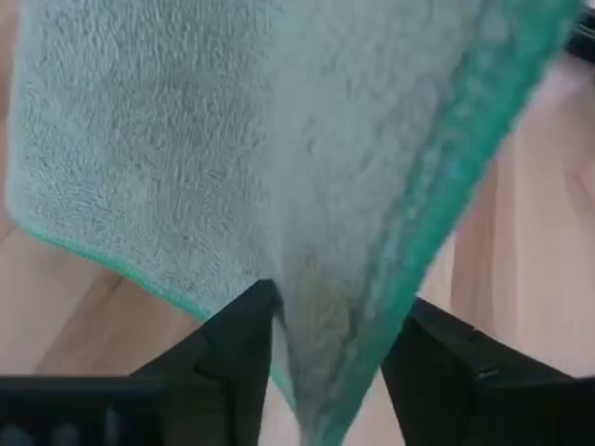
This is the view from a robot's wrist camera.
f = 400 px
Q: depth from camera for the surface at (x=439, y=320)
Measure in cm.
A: Roughly 8.0 cm from the viewpoint.
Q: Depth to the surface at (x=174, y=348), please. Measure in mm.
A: Close to 67 mm.
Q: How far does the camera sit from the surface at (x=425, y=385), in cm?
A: It's roughly 7.4 cm from the lens.
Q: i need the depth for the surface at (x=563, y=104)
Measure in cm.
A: 38.2 cm from the camera.
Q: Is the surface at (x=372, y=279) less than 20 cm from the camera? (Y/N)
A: Y
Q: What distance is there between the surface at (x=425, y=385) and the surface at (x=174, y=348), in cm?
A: approx 4.6 cm
